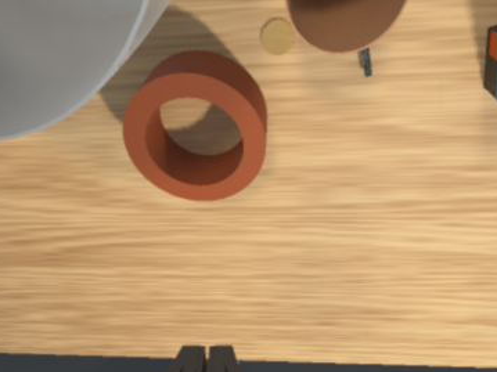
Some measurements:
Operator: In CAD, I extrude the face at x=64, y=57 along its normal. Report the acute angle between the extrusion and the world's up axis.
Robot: 85°.
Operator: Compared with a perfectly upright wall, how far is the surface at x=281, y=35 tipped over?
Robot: 90°.
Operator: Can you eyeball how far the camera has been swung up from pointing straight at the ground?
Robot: 37°.
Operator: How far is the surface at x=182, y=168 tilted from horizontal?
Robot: 90°.
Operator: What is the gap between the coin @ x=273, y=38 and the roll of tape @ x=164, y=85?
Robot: 22 millimeters.
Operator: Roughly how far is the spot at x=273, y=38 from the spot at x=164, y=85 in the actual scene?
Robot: 89 millimeters.
